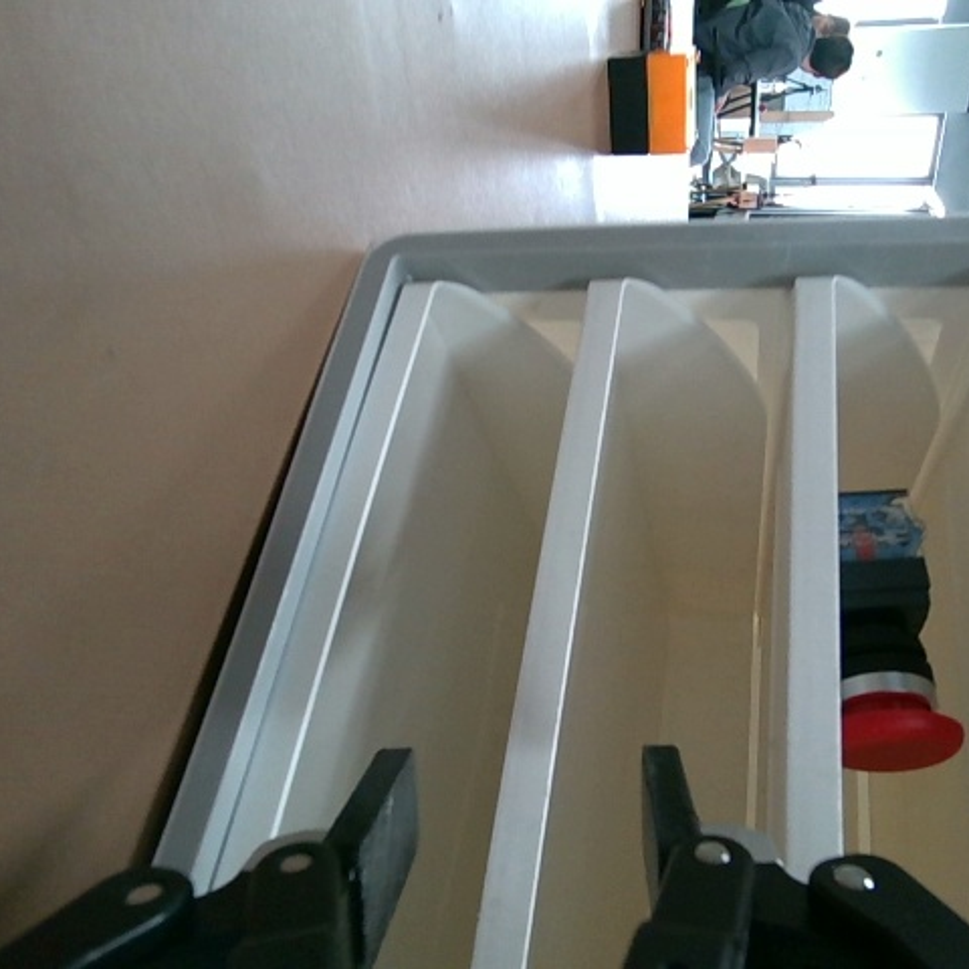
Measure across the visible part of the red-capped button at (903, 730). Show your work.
Real span ≈ 2.1 cm
Edge pixels: (903, 693), (903, 770)
Span in the image = 770 - 693 = 77 px
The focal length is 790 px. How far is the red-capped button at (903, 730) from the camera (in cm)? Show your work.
Distance = focal length · real span / span in the image = 790 · 2.1 / 77 = 21.5 cm
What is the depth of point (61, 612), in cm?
16.0
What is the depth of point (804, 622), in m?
0.193
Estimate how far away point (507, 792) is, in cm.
18.3
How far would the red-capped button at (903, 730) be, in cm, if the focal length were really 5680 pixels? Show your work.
Distance = focal length · real span / span in the image = 5680 · 2.1 / 77 = 154.9 cm
